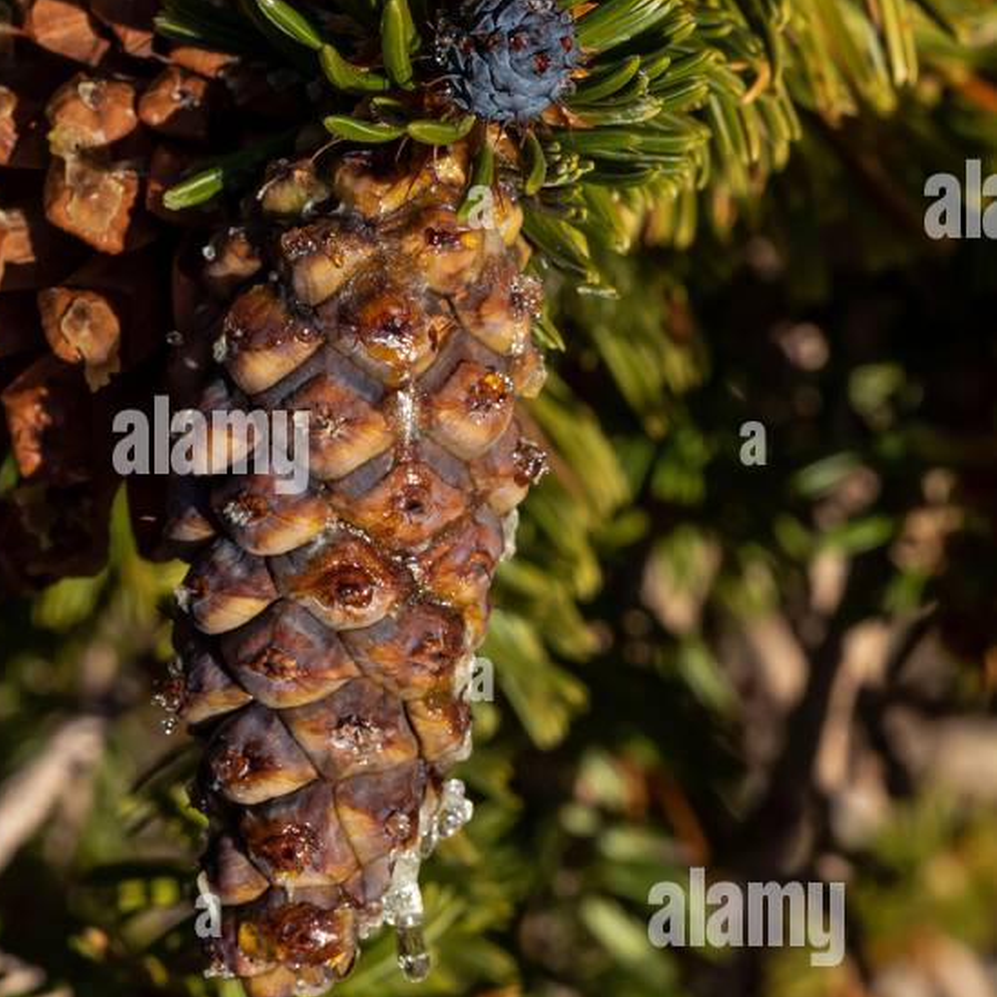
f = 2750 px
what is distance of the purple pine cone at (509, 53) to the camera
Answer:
Approx. 25.5 cm.
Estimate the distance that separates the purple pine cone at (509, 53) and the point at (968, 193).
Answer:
Approx. 11.3 cm.
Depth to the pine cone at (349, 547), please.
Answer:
Approx. 26.6 cm.
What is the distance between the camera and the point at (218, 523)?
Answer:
Approx. 26.8 cm.
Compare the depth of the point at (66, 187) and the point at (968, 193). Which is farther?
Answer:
The point at (968, 193).
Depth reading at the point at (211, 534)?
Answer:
Approx. 26.9 cm.
